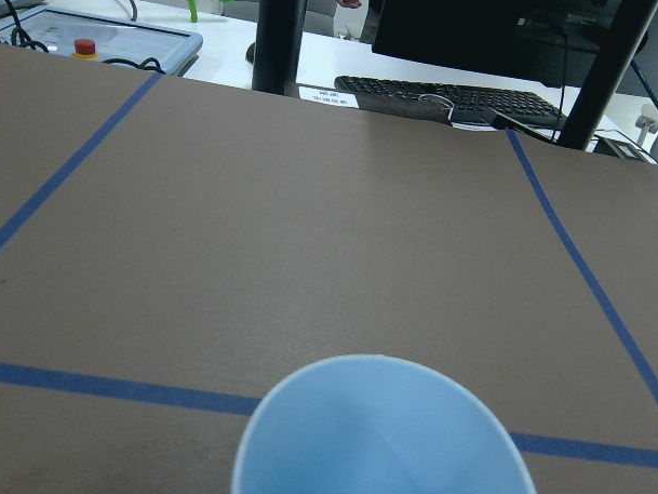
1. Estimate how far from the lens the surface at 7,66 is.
It's 19.2 in away.
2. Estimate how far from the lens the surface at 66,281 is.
It's 11.1 in away.
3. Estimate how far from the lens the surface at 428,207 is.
It's 16.5 in away.
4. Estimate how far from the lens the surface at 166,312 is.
It's 10.9 in away.
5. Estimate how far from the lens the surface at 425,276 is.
It's 13.6 in away.
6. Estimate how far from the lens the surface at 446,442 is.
It's 6.5 in away.
